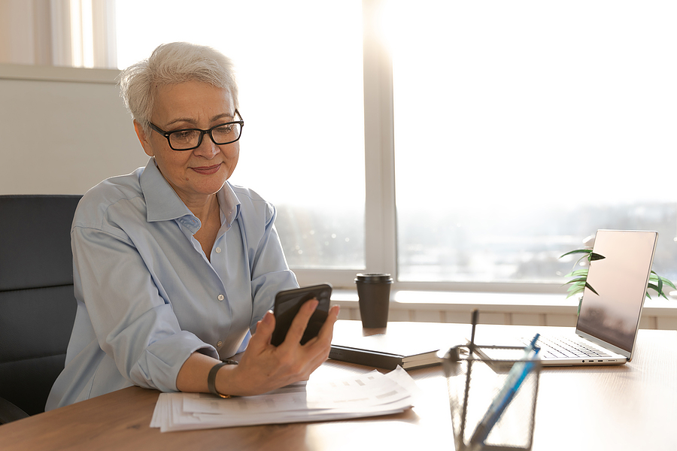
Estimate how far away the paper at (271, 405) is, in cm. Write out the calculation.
Opposite edges: (151, 417), (417, 387)
Actual span across the view ≈ 38.3 cm
Span in pixels = √((417 − 151)² + (417 − 387)²) = 268 px
Focal length ≈ 540 px
Depth = focal length × actual span / span in pixels = 540 × 38.3 / 268 = 77.2 cm
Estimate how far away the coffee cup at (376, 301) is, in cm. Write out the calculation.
Opposite edges: (373, 273), (373, 328)
Actual span across the view ≈ 14.1 cm
Span in pixels = 328 − 273 = 55 px
Depth = focal length × actual span / span in pixels = 540 × 14.1 / 55 = 138.4 cm
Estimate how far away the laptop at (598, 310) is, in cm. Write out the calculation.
Opposite edges: (611, 229), (581, 365)
Actual span across the view ≈ 28.0 cm
Span in pixels = √((611 − 581)² + (365 − 229)²) = 139 px
Depth = focal length × actual span / span in pixels = 540 × 28.0 / 139 = 108.8 cm
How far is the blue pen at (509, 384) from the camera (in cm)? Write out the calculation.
Opposite edges: (538, 347), (469, 446)
Actual span across the view ≈ 12.5 cm
Span in pixels = √((538 − 469)² + (446 − 347)²) = 121 px
Depth = focal length × actual span / span in pixels = 540 × 12.5 / 121 = 55.8 cm
